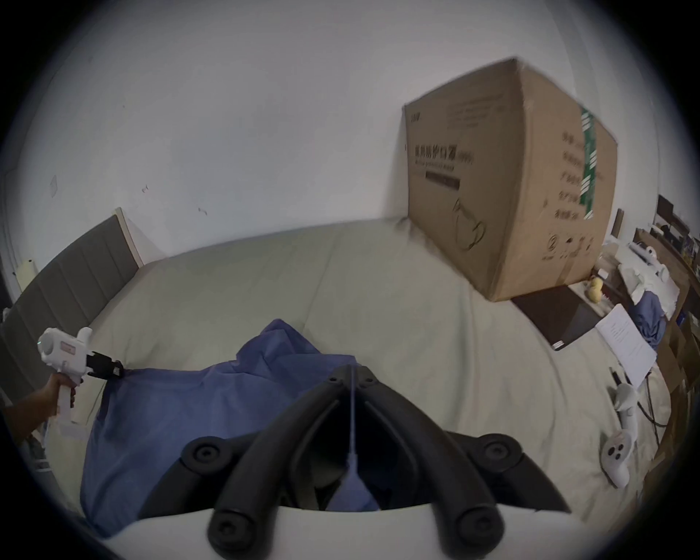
Prompt: What is the direct line distance between pixel (225, 298) and pixel (474, 363) in centimetres? No need to be exact. Return JSON.
Response: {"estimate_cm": 55}

Prompt: Which has the lower depth value, pixel (247, 191) or pixel (325, 330)? Return JSON.
Response: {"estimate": "pixel (325, 330)"}

Prompt: Can you tell how far pixel (474, 363) is from the camera in centimetres? No need to be exact. Return JSON.
Response: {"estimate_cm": 27}

Prompt: What's the 3D distance pixel (424, 274) to pixel (503, 194) in centimetres? No need to be exact. Return JSON.
Response: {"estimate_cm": 26}

